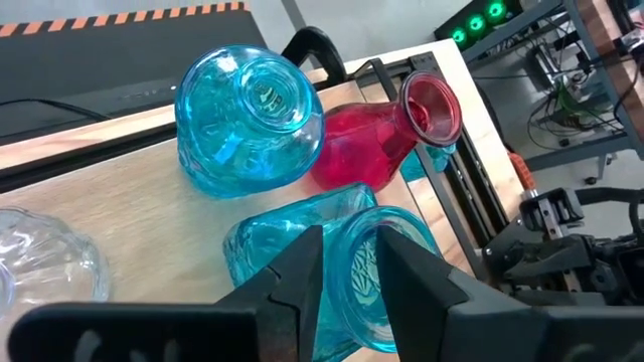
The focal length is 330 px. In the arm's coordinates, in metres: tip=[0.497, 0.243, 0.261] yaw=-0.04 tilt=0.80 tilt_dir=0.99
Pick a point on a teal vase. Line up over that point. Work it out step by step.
Teal vase: at (332, 266)
Spot straight below the gripper: (354, 240)
Gap right in the picture ≈ -0.007 m
Gap up in the picture ≈ -0.009 m
Picture right, in the arm's axes = (cos(yaw), sin(yaw)) = (cos(-0.04), sin(-0.04)) = (0.999, -0.040)
Picture up, in the arm's axes = (-sin(yaw), cos(yaw)) = (0.040, 0.999)
Move = gap right · picture right + gap up · picture up = -0.007 · (0.999, -0.040) + (-0.009) · (0.040, 0.999) = (-0.007, -0.009) m
Target = tip + move = (0.497, 0.243) + (-0.007, -0.009) = (0.490, 0.234) m
Length of the move = √((-0.007)² + (-0.009)²) = 0.011 m
Lined up before moving (within 0.02 m)? 0.011 < 0.02, so yes
